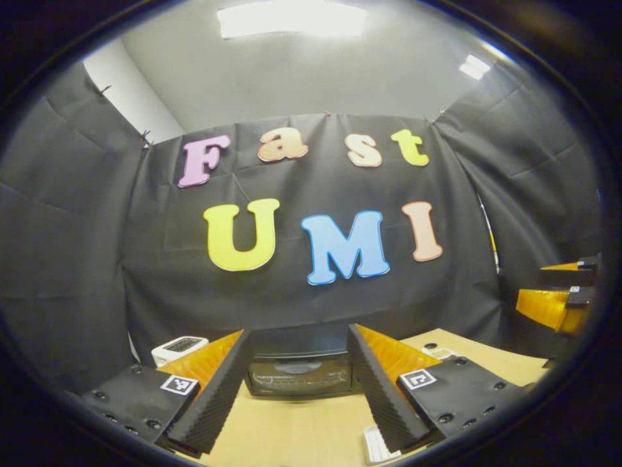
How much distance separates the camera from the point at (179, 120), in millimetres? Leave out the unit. 1810
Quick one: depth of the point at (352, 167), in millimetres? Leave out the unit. 1051
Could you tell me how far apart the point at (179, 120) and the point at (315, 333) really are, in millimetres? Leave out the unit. 2816
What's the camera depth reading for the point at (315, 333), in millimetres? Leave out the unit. 801
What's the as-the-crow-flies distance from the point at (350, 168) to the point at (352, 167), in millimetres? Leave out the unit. 16
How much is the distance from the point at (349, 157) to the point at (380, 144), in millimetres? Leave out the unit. 271
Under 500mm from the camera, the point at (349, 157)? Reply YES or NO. NO
